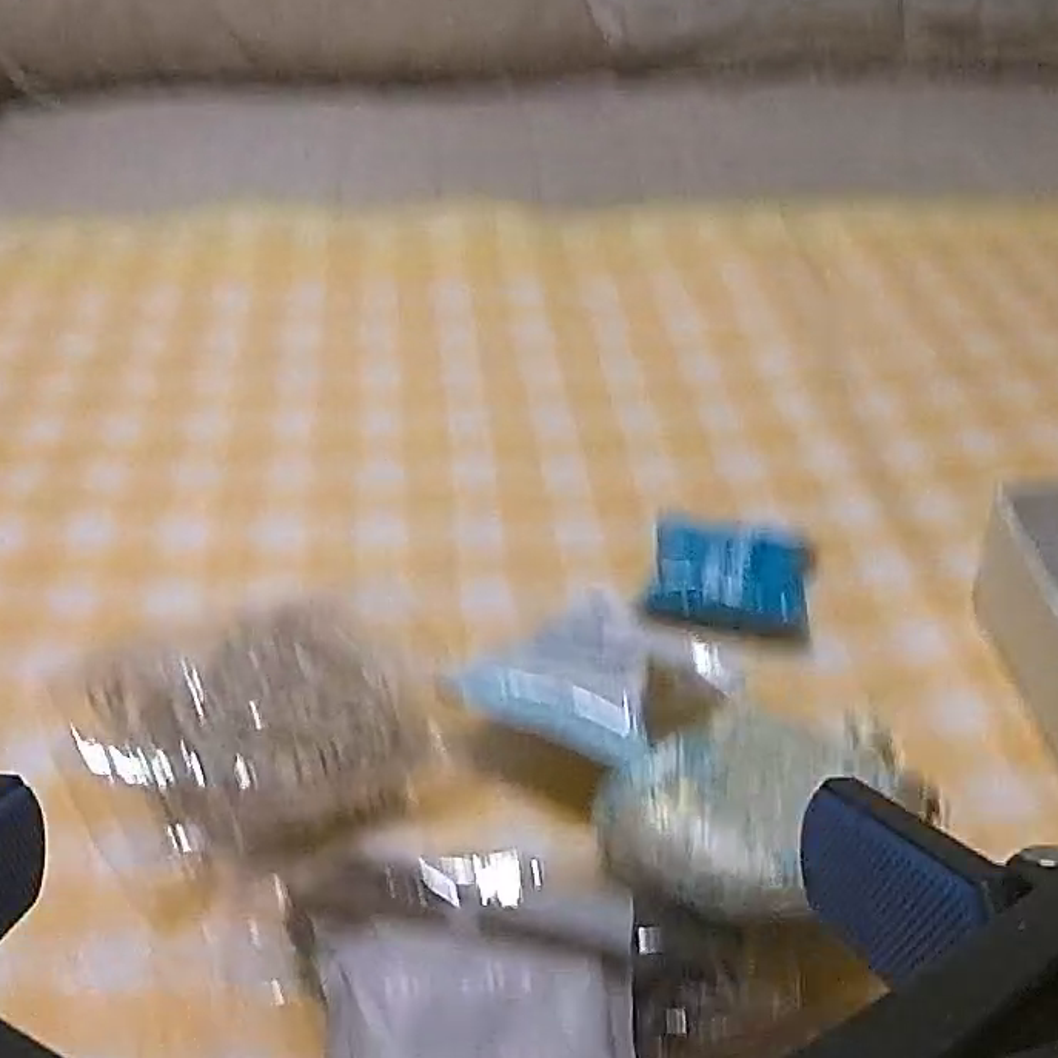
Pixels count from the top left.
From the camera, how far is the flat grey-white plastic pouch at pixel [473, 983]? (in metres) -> ~0.237 m
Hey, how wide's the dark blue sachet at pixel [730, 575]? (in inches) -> ~2.2 in
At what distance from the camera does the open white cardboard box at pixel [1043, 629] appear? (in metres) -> ~0.340 m
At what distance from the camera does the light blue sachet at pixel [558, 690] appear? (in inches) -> ~13.6 in
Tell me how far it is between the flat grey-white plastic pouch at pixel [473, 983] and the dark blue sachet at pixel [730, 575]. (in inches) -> ~8.5 in
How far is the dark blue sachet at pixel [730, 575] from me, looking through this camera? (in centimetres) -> ~41.0 cm
